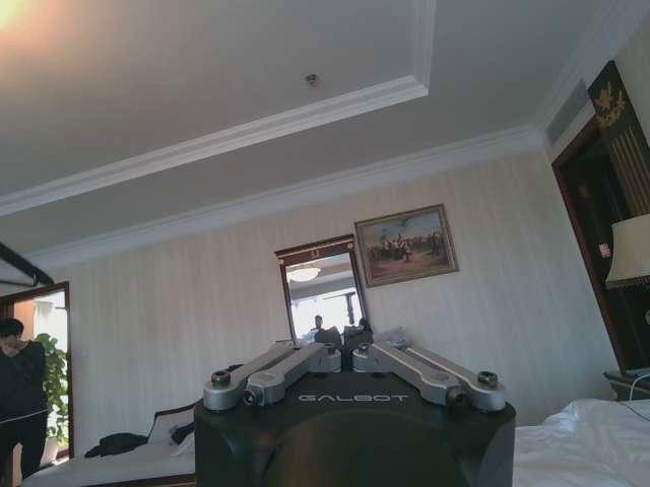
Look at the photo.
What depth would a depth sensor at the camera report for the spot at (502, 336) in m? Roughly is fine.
3.2 meters
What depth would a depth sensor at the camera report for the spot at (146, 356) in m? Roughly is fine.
3.9 meters
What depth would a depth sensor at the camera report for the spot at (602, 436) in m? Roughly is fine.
1.1 meters
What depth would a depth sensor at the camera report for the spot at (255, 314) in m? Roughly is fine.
3.7 meters
